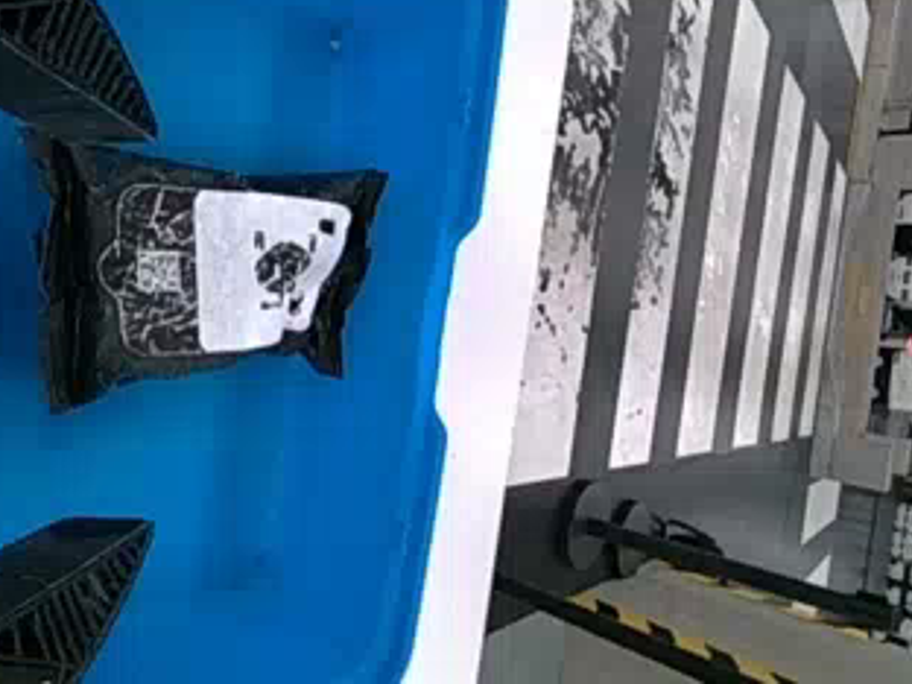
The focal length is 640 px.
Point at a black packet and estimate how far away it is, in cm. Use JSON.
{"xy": [206, 261], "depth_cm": 22.4}
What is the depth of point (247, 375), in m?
0.284
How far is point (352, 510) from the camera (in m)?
0.274
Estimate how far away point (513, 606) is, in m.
2.007
